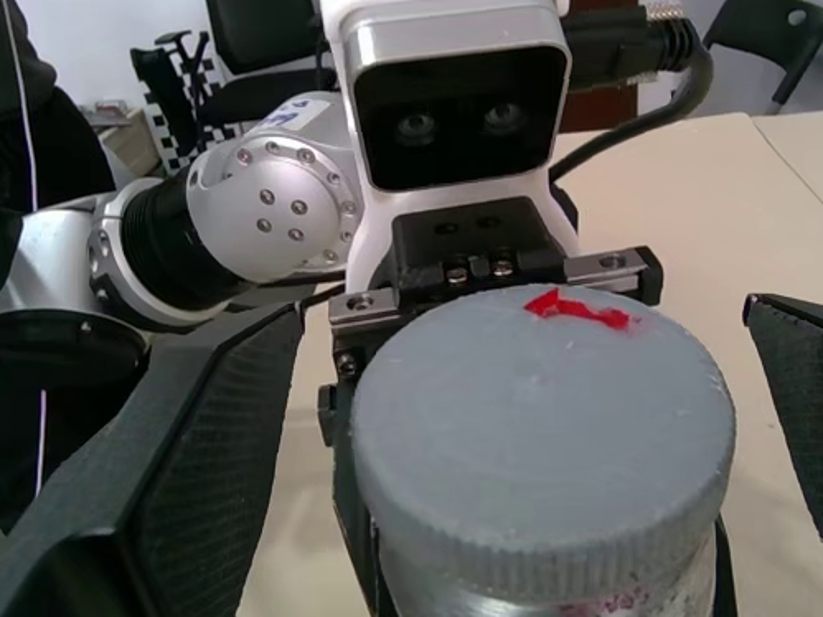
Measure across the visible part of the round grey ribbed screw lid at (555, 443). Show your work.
Actual span ≈ 4.3 cm
Edges: (353, 443), (733, 443)
Span in the image = 733 − 353 = 380 px
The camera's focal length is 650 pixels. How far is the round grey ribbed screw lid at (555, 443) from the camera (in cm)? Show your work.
Depth = focal length × actual span ÷ span in the image = 650 × 4.3 ÷ 380 = 7.4 cm
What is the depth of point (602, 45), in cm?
13.9
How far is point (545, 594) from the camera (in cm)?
6.4
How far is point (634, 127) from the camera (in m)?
0.20
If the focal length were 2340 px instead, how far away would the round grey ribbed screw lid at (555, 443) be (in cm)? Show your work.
Depth = focal length × actual span ÷ span in the image = 2340 × 4.3 ÷ 380 = 26.5 cm
